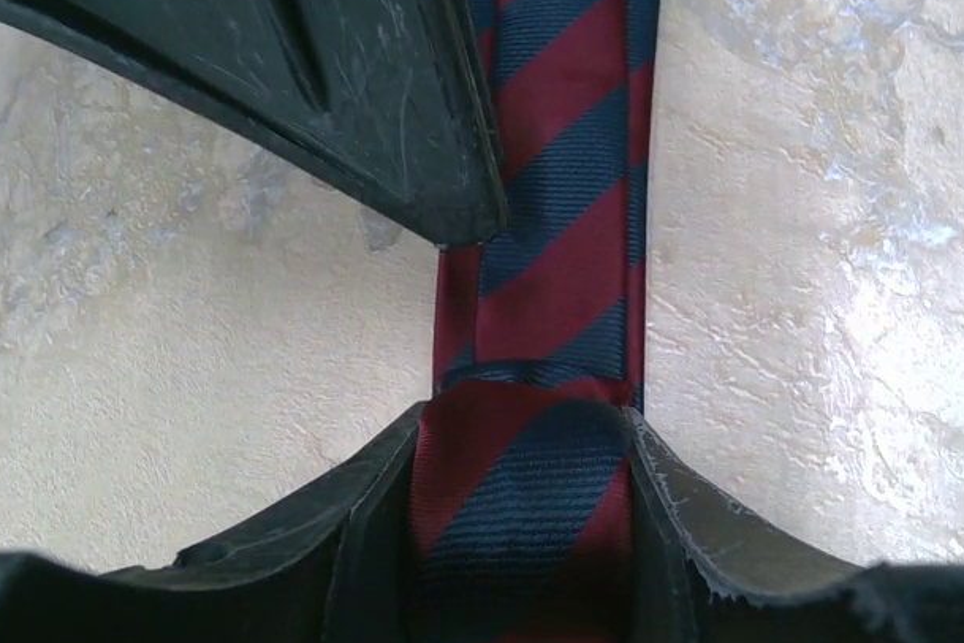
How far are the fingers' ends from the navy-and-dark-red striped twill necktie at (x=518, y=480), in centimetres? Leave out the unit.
3.6
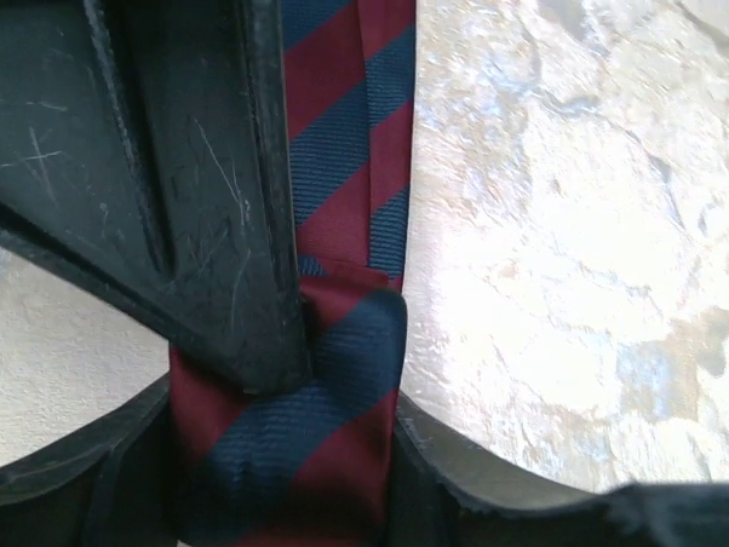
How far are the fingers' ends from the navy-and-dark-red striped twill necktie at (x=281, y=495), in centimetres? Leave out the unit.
4.1
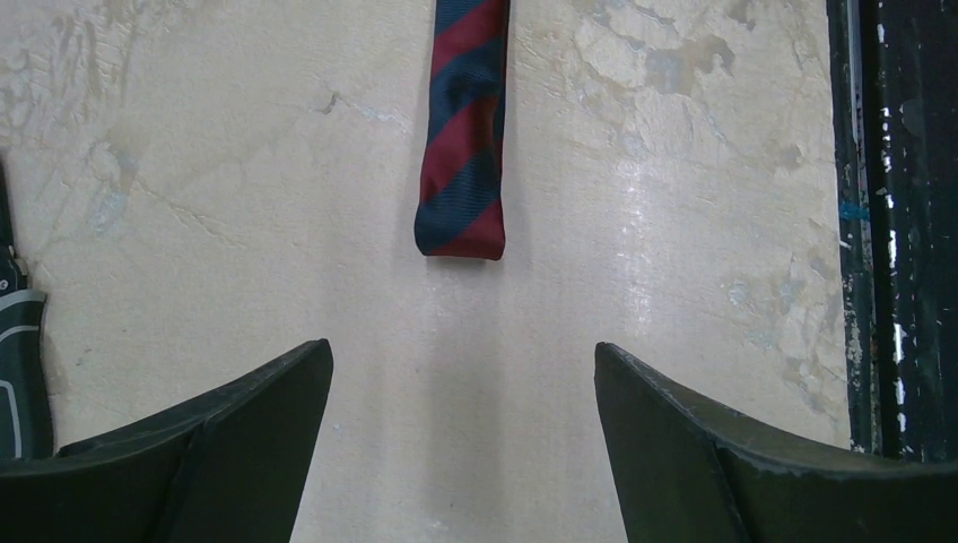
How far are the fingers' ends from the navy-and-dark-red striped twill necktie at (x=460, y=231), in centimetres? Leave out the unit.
6.3
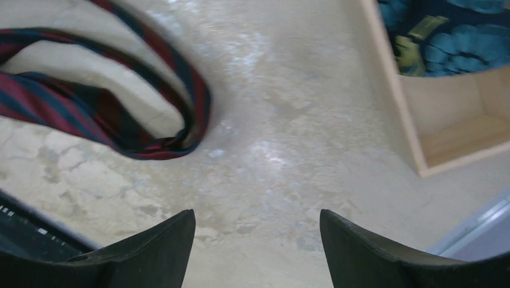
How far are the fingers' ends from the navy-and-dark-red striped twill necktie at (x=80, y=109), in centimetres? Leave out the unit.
19.8
